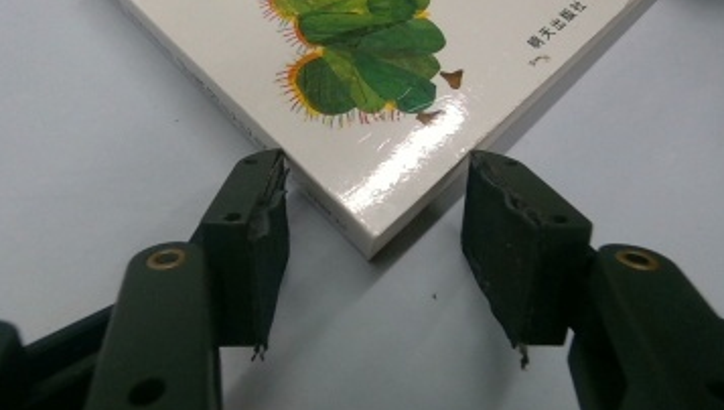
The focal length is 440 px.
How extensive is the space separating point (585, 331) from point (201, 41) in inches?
4.00

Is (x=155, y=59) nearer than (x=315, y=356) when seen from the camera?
No

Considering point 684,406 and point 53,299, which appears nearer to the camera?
point 684,406

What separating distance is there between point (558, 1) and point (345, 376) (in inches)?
4.36

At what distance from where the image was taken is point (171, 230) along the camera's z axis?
107 millimetres

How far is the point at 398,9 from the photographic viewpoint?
0.366 ft

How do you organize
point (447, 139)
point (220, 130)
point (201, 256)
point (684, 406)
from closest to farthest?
point (684, 406) < point (201, 256) < point (447, 139) < point (220, 130)

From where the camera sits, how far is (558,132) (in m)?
0.124

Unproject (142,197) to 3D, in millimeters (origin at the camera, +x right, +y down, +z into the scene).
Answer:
(-56, -2, 110)

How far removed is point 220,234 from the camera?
0.070m

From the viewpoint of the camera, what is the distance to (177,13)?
109 mm

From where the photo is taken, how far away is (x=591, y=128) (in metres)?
0.125

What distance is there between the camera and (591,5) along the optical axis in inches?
4.70

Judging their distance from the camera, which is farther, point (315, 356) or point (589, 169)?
point (589, 169)

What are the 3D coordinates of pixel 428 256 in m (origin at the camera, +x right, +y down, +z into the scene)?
(0.016, 0.012, 0.107)

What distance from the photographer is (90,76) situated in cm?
12.4

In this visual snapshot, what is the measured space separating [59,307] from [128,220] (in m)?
0.024

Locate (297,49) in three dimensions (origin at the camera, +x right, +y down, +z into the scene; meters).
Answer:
(-0.016, -0.038, 0.105)

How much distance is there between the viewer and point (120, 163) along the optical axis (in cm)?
11.3

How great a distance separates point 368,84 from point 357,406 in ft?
0.233

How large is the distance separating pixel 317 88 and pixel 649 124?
0.096 metres

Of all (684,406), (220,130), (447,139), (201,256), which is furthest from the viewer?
(220,130)

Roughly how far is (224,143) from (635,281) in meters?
0.097
